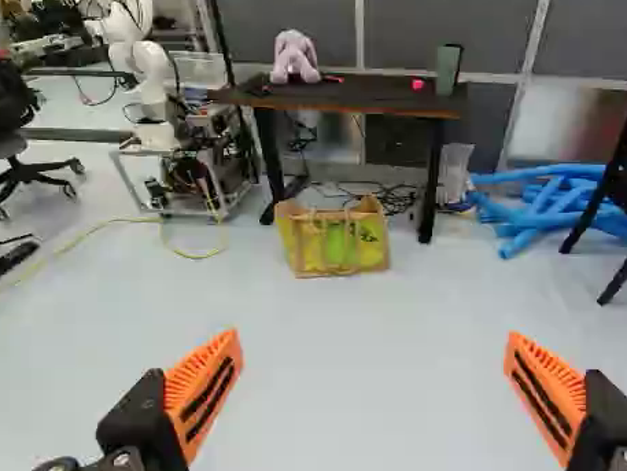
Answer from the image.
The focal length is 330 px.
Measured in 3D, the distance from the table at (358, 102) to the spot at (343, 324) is 93 cm.
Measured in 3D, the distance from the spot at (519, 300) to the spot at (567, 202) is 70 cm.
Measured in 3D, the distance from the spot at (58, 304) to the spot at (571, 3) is 268 cm.
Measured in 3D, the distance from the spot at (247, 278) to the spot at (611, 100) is 207 cm.
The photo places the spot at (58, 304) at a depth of 159 cm.
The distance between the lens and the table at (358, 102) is 144 cm.
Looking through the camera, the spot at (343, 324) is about 127 cm away.
